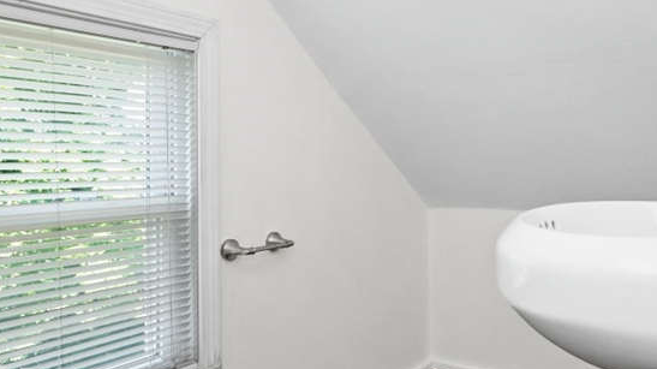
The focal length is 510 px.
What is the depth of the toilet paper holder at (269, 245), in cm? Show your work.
Opposite edges: (220, 255), (293, 240)
Actual size ~ 21.0 cm
Size in pixels = sqrt((293 - 220)**2 + (255 - 240)**2) = 75 px
Distance from the camera = focal length * actual size / size in pixels = 510 * 21.0 / 75 = 142.8 cm
